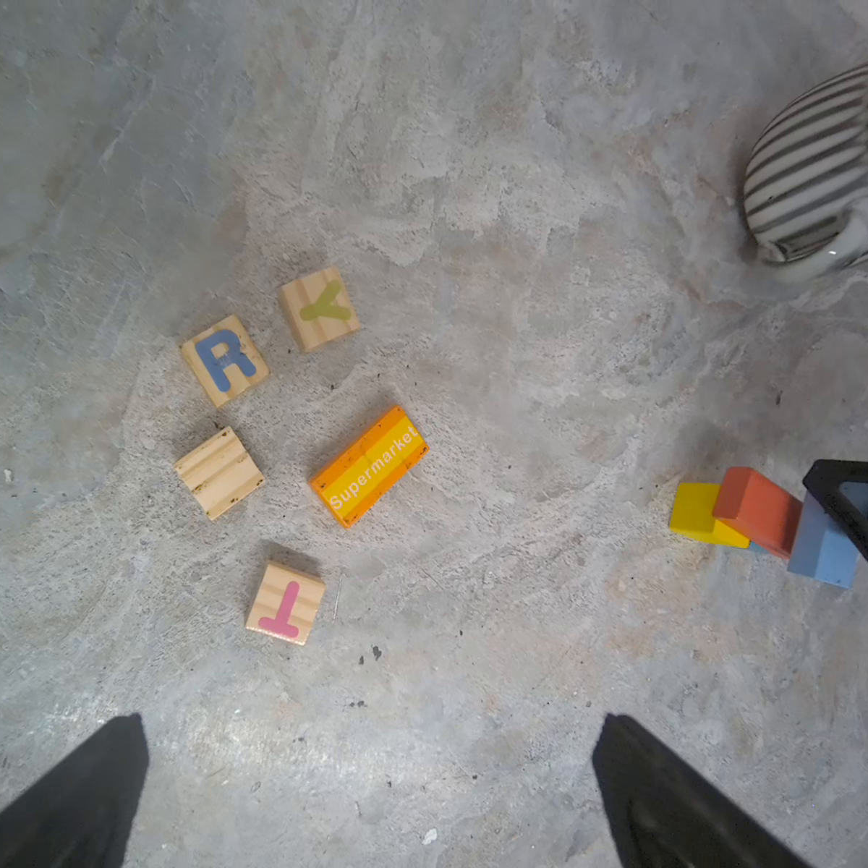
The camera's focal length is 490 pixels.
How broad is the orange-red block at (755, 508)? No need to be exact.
3 centimetres

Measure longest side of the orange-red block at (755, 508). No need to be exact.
5 centimetres

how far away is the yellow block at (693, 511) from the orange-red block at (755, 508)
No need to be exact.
3 centimetres

